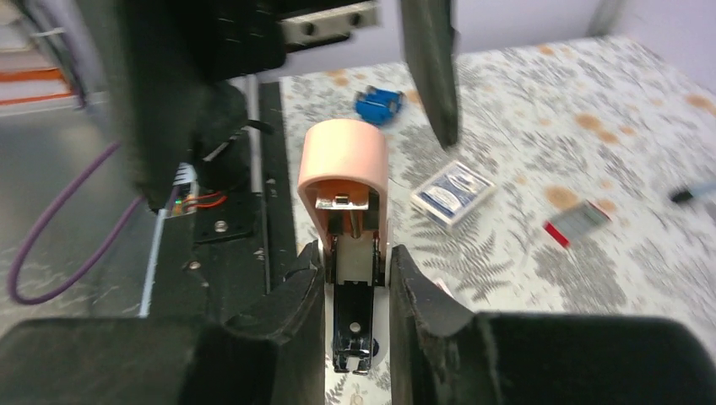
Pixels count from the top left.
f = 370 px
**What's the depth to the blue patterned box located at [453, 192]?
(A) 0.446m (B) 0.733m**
A

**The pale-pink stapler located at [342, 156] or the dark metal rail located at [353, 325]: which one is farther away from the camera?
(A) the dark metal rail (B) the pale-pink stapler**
A

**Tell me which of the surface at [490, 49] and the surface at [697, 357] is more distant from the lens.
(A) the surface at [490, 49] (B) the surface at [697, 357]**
A

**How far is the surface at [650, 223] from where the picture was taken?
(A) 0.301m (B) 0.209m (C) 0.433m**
C

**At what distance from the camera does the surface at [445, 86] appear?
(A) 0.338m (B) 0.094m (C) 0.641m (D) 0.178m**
B

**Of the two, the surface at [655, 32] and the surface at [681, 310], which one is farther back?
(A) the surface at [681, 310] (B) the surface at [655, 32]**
B

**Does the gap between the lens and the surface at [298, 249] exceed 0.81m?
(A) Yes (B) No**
B

